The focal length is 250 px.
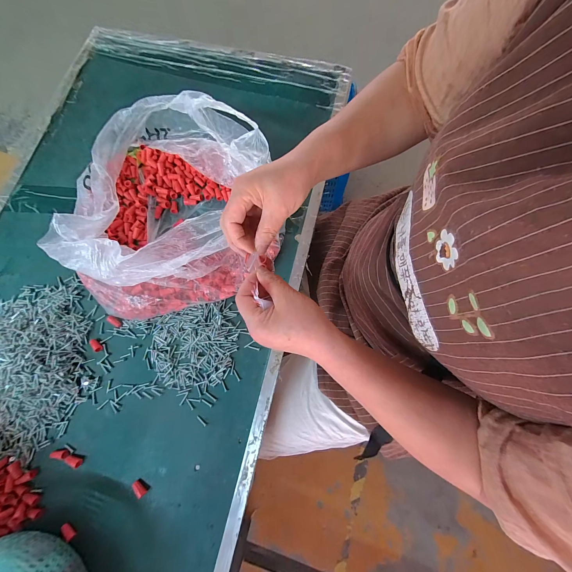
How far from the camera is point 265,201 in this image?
0.264 m

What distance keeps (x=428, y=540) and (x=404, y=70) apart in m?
1.423

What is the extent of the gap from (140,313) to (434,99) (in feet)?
1.580

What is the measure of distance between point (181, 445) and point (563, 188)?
19.35 inches

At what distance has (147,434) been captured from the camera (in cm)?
38.5

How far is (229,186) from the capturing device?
0.449 metres

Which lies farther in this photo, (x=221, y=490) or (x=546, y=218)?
(x=221, y=490)

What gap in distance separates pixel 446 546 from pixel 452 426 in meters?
1.173

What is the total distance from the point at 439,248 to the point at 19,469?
0.628m

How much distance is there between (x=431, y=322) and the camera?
0.744 ft

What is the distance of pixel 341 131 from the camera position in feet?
0.923

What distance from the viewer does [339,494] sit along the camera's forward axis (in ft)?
3.300

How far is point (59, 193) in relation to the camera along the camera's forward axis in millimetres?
485

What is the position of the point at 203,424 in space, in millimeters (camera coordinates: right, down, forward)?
(-127, 213, 381)

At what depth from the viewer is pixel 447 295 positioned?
20.4cm

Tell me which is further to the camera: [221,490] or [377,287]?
[221,490]

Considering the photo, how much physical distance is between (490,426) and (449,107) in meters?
0.318

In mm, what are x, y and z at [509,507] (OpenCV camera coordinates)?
(172, 170, 191)

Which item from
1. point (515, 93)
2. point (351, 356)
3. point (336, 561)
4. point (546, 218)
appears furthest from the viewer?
point (336, 561)

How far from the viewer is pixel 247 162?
1.311 feet

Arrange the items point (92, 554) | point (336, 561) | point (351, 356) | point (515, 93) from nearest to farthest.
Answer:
point (515, 93) < point (351, 356) < point (92, 554) < point (336, 561)

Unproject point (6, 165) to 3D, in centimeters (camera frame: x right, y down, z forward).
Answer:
(-169.6, -73.5, 150.4)

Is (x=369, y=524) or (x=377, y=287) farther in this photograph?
(x=369, y=524)
